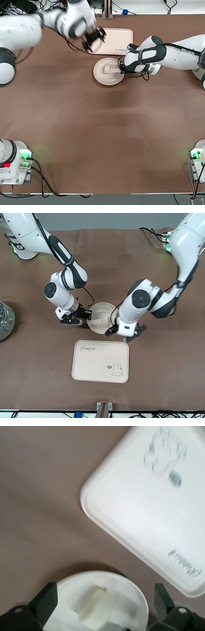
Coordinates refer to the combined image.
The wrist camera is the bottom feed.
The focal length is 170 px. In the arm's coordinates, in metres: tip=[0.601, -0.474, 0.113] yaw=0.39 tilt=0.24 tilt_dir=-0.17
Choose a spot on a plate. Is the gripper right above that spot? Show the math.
Plate: pixel (127, 592)
Spot straight below the gripper: (96, 554)
Offset right in the picture ≈ 0.053 m
Offset up in the picture ≈ -0.077 m
Picture right, in the arm's axes = (cos(yaw), sin(yaw)) = (cos(0.39), sin(0.39)) = (0.925, 0.380)
Picture up, in the arm's axes = (-sin(yaw), cos(yaw)) = (-0.380, 0.925)
Move = offset right * picture right + offset up * picture up = 0.053 * (0.925, 0.380) + (-0.077) * (-0.380, 0.925) = (0.078, -0.051) m
New position = tip + move = (0.601, -0.474) + (0.078, -0.051) = (0.679, -0.525) m
Distance to move = sqrt(0.078^2 + (-0.051)^2) = 0.093 m
Lined up (within 0.02 m)? 0.093 >= 0.02, so no
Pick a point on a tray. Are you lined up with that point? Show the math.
Tray: pixel (170, 511)
Spot straight below the gripper: (96, 554)
Offset right in the picture ≈ 0.124 m
Offset up in the picture ≈ 0.067 m
Picture right, in the arm's axes = (cos(yaw), sin(yaw)) = (cos(0.39), sin(0.39)) = (0.925, 0.380)
Picture up, in the arm's axes = (-sin(yaw), cos(yaw)) = (-0.380, 0.925)
Move = offset right * picture right + offset up * picture up = 0.124 * (0.925, 0.380) + 0.067 * (-0.380, 0.925) = (0.089, 0.109) m
New position = tip + move = (0.601, -0.474) + (0.089, 0.109) = (0.690, -0.365) m
Distance to move = sqrt(0.089^2 + 0.109^2) = 0.141 m
Lined up (within 0.02 m)? 0.141 >= 0.02, so no
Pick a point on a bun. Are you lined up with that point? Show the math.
Bun: pixel (95, 609)
Spot straight below the gripper: (96, 554)
Offset right in the picture ≈ -0.007 m
Offset up in the picture ≈ -0.100 m
Picture right, in the arm's axes = (cos(yaw), sin(yaw)) = (cos(0.39), sin(0.39)) = (0.925, 0.380)
Picture up, in the arm's axes = (-sin(yaw), cos(yaw)) = (-0.380, 0.925)
Move = offset right * picture right + offset up * picture up = -0.007 * (0.925, 0.380) + (-0.100) * (-0.380, 0.925) = (0.032, -0.095) m
New position = tip + move = (0.601, -0.474) + (0.032, -0.095) = (0.633, -0.569) m
Distance to move = sqrt(0.032^2 + (-0.095)^2) = 0.100 m
Lined up (within 0.02 m)? 0.100 >= 0.02, so no
